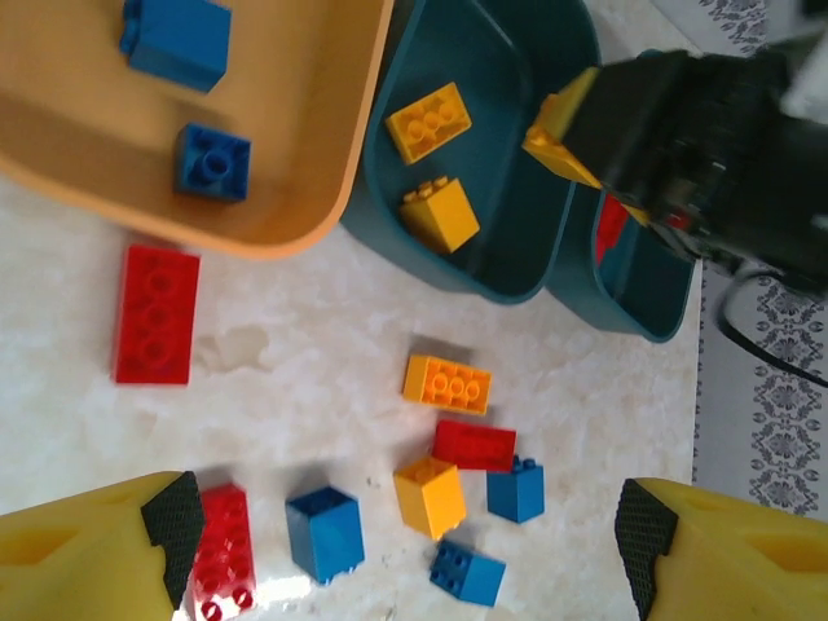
Give the lateral move that would center the gripper on the yellow lego at (435, 119). [cm] Digits only. Count right as positive.
Answer:
1.7
Give the lateral move that would center the gripper on the blue lego at (324, 518). [cm] Digits only. Count right as positive.
Answer:
-4.7
Give the lateral move that would center the gripper on the blue brick at (512, 492). [cm] Digits only. Count right as positive.
Answer:
7.8
